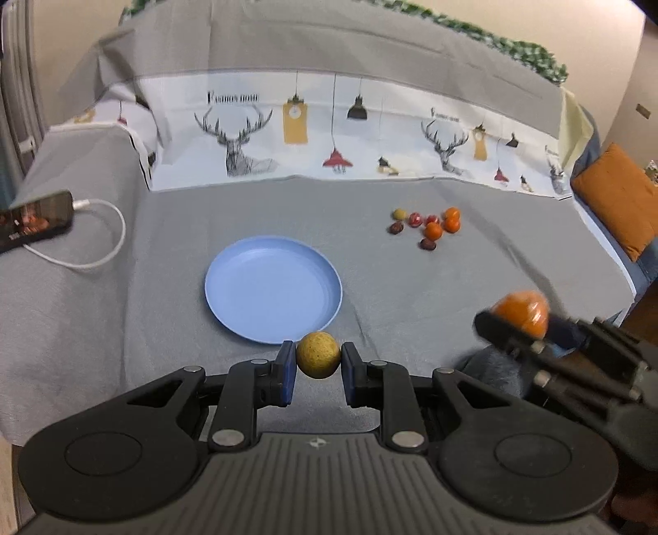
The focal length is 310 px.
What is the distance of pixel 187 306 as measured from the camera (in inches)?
16.16

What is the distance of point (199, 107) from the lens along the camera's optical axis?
23.52 inches

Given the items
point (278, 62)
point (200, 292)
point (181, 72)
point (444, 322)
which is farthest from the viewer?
point (278, 62)

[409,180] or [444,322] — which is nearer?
[444,322]

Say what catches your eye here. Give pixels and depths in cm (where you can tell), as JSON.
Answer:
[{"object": "grey cloth", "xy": [452, 280], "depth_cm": 53.6}, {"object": "blue plate", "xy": [230, 288], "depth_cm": 43.7}, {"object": "white cable", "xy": [124, 232]}]

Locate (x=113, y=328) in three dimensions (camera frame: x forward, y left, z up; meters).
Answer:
(0.311, 0.255, -0.065)

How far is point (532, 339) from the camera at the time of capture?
13.2 centimetres

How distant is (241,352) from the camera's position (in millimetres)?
381

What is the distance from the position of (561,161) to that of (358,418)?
4.463ft

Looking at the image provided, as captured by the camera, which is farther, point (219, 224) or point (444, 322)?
point (219, 224)

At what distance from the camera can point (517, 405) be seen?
0.07 meters

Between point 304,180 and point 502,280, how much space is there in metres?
0.49

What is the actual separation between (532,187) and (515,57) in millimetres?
512

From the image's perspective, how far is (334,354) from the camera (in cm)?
13.3

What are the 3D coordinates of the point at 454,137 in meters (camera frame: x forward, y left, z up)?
(0.819, -0.418, 0.430)

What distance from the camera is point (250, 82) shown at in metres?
0.61

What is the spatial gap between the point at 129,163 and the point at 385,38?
0.69 metres

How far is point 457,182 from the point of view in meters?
0.80
